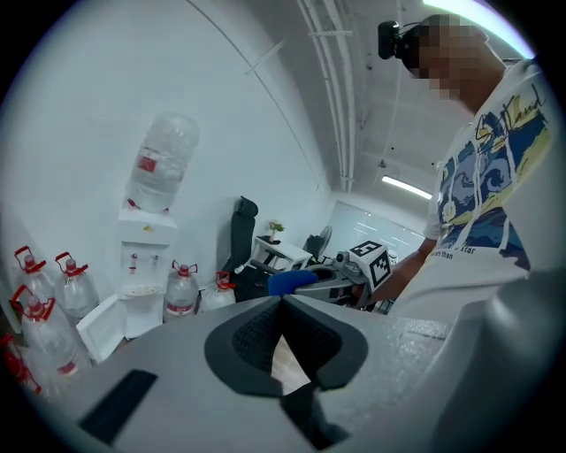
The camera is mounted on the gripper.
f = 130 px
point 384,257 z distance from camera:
8in.
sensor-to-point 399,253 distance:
120in.
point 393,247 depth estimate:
125in.
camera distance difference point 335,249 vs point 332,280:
147in.
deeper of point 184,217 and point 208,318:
Point 184,217.
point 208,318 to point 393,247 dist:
177in.
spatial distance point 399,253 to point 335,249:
75in.
